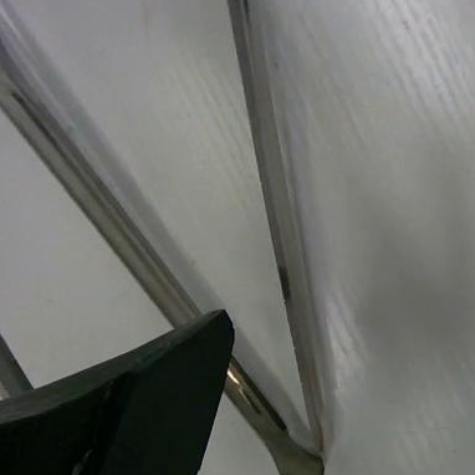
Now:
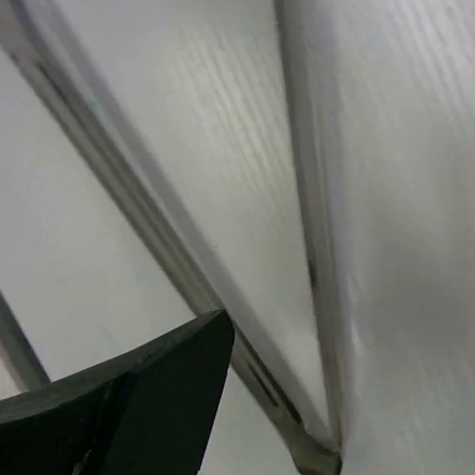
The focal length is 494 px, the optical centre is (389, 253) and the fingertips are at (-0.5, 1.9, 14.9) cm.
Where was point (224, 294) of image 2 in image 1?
[203, 306]
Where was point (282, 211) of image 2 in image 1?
[255, 223]
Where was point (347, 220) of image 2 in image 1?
[318, 230]
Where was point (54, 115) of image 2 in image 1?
[29, 141]
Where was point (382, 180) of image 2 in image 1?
[352, 190]
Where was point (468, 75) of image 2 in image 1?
[427, 83]
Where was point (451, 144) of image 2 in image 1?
[420, 151]
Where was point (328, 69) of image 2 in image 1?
[293, 84]
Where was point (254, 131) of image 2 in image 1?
[224, 148]
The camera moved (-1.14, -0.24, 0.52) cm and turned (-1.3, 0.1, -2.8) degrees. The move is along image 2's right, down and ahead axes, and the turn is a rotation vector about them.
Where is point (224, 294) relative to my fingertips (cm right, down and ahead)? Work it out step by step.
Same point in image 1: (203, 306)
Lens distortion: small
With the camera's turn undone = (203, 306) rotated by (1.3, -0.1, 2.8) degrees = (200, 286)
Shift in x = 200 - 224 = -24 px
Pixels from centre = 200 - 389 = -189 px
Depth = (focal length × move right - pixels from centre × move ahead) / shift = (494 × (-1.14) - (-189) × 0.52) / (-24) = (-563.16 - (-98.28)) / (-24) = -464.88 / (-24) = 19.4 cm
Right of the camera = (x - centre x) × depth / focal length = (224 - 389) × 19.4 / 494 = -6.5 cm
Down from the camera = (y - centre y) × depth / focal length = (294 - 253) × 19.4 / 494 = 1.6 cm
From the fingertips = (right, down, depth) - fingertips = (-6.5, 1.6, 19.4) - (-0.5, 1.9, 14.9) = (-6.0, -0.3, 4.5) cm
Would closing now pinch that exact spot? no
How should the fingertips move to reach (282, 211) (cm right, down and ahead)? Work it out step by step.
Same point in image 1: (255, 223)
Lens distortion: small
With the camera's turn undone = (255, 223) rotated by (1.3, -0.1, 2.8) degrees = (256, 205)
Shift in x = 256 - 282 = -26 px
Pixels from centre = 256 - 389 = -133 px
Depth = (focal length × move right - pixels from centre × move ahead) / shift = (494 × (-1.14) - (-133) × 0.52) / (-26) = (-563.16 - (-69.16)) / (-26) = -494 / (-26) = 19.0 cm
Right of the camera = (x - centre x) × depth / focal length = (282 - 389) × 19.0 / 494 = -4.1 cm
Down from the camera = (y - centre y) × depth / focal length = (211 - 253) × 19.0 / 494 = -1.6 cm
From the fingertips = (right, down, depth) - fingertips = (-4.1, -1.6, 19.0) - (-0.5, 1.9, 14.9) = (-3.6, -3.5, 4.1) cm
Would closing now pinch that exact spot? no
